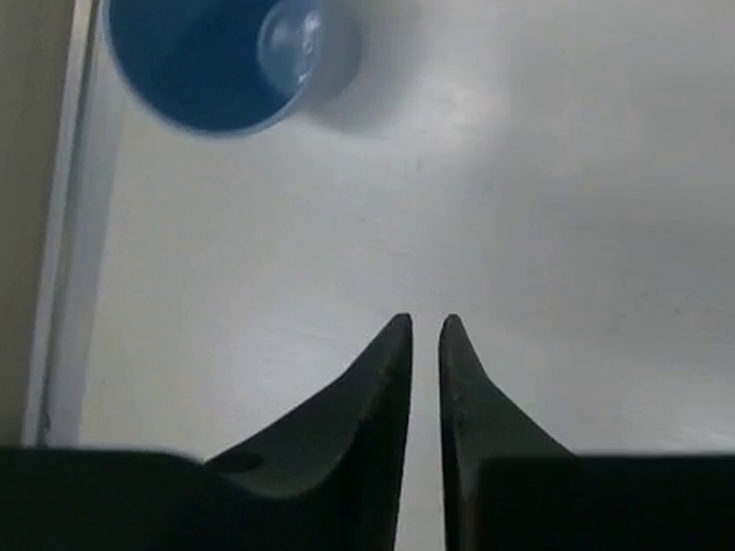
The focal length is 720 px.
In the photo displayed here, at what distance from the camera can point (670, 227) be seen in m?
0.387

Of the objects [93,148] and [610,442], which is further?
[93,148]

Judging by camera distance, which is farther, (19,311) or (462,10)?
(19,311)

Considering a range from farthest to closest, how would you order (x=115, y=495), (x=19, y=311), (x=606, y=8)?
(x=19, y=311) → (x=606, y=8) → (x=115, y=495)

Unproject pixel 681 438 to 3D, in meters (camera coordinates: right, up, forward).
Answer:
(0.187, -0.098, 0.412)

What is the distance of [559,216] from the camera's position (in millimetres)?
399

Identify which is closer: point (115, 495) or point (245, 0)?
point (115, 495)

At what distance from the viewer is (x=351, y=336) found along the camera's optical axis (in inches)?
17.28

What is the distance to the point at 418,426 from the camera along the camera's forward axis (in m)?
0.443

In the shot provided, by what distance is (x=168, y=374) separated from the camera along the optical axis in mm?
469

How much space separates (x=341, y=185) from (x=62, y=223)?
0.611 feet

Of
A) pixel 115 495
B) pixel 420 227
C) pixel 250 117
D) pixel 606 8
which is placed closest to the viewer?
pixel 115 495

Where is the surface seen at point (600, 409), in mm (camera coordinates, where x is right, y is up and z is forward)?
(139, -80, 417)

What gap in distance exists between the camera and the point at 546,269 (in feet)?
1.334

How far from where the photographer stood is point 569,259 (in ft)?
1.320

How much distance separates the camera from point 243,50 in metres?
0.400

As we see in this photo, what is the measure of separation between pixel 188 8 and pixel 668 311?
300 mm

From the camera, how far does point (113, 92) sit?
0.442 meters

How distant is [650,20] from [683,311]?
164 millimetres

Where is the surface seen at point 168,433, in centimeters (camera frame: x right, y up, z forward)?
(-12.5, -10.0, 47.8)

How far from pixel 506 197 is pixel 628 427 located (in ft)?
0.513

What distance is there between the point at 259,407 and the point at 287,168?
0.150 metres

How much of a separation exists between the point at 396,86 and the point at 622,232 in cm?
15.3
